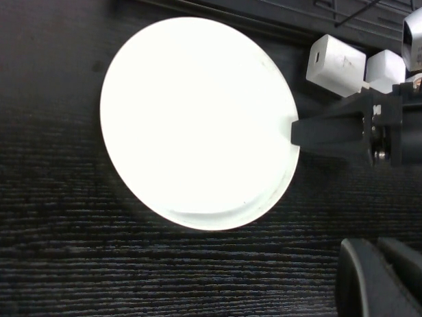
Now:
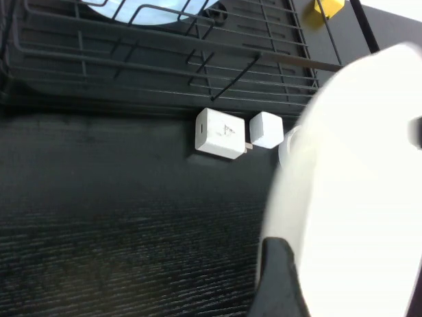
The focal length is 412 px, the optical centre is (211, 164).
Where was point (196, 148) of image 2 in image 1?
[307, 78]
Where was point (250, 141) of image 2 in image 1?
[366, 81]
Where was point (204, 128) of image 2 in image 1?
[321, 57]
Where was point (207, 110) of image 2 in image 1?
[328, 37]
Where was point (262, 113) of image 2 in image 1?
[386, 52]
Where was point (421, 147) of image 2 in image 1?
out of view
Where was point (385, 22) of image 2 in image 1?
out of view
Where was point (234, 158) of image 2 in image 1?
[345, 97]
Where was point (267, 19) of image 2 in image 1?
out of view
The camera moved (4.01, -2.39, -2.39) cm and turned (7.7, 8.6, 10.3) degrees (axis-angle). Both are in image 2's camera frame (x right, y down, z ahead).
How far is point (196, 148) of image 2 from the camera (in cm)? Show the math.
Match in image 1: (307, 78)
Lens distortion: small
Corrected for the turn = (307, 78) rotated by (-7.7, -8.6, -10.3) degrees = (231, 126)
Disparity in x = 231 - 196 = 35 px
Pixels from centre = 231 - 211 = 20 px
Depth = (focal length * move right - pixels from centre * move ahead) / disparity = (412 * 4.01 - 20 * (-2.39)) / 35 = (1652.12 - (-47.8)) / 35 = 1699.92 / 35 = 48.6 cm
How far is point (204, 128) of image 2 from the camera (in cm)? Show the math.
Match in image 1: (321, 57)
Lens distortion: small
Corrected for the turn = (321, 57) rotated by (-7.7, -8.6, -10.3) degrees = (240, 105)
Disparity in x = 240 - 204 = 36 px
Pixels from centre = 240 - 211 = 29 px
Depth = (focal length * move right - pixels from centre * move ahead) / disparity = (412 * 4.01 - 29 * (-2.39)) / 36 = (1652.12 - (-69.31)) / 36 = 1721.43 / 36 = 47.8 cm
